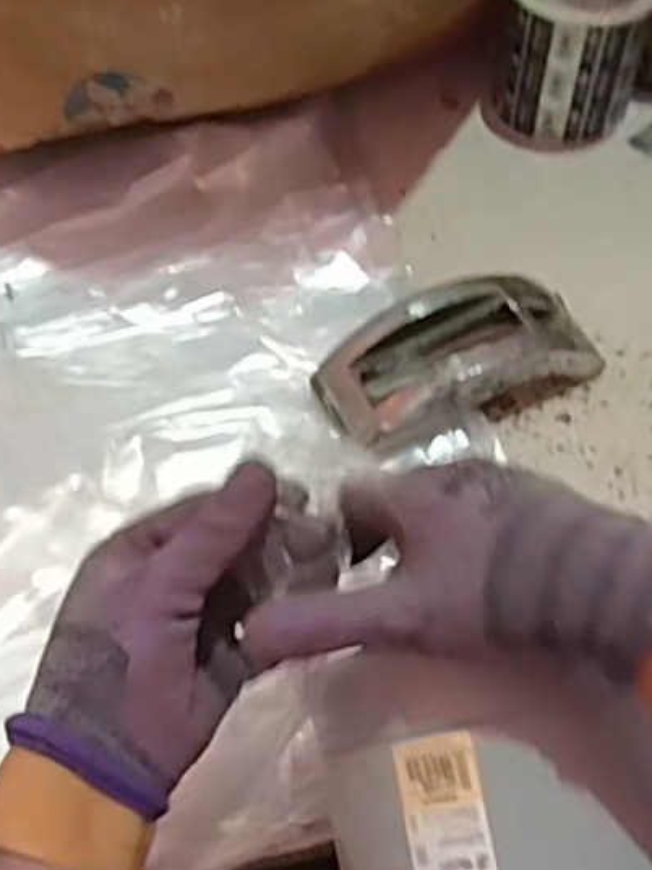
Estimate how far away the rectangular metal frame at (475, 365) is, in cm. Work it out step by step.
Opposite edges: (320, 406), (570, 313)
Actual size ≈ 17.4 cm
Size in the image = √((570 − 320)² + (406 − 313)²) = 267 px
Focal length ≈ 990 px
Distance from the camera = focal length × actual size ÷ size in the image = 990 × 17.4 ÷ 267 = 64.5 cm
